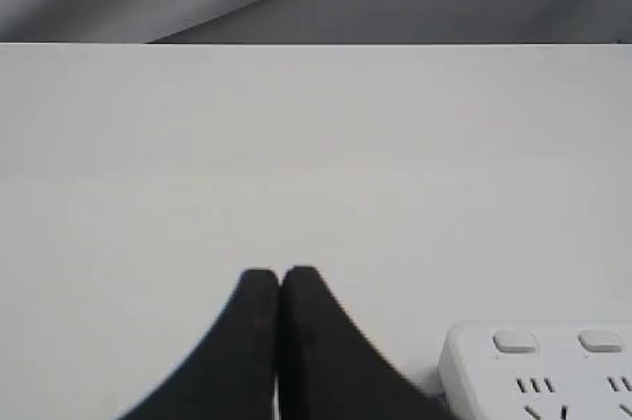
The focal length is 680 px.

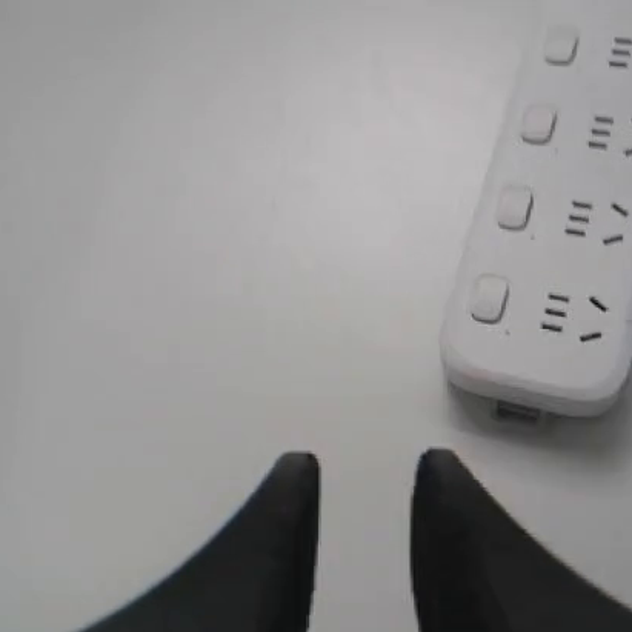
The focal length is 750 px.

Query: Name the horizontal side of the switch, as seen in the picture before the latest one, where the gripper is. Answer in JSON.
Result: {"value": "left"}
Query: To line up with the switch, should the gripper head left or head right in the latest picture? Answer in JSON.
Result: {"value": "right"}
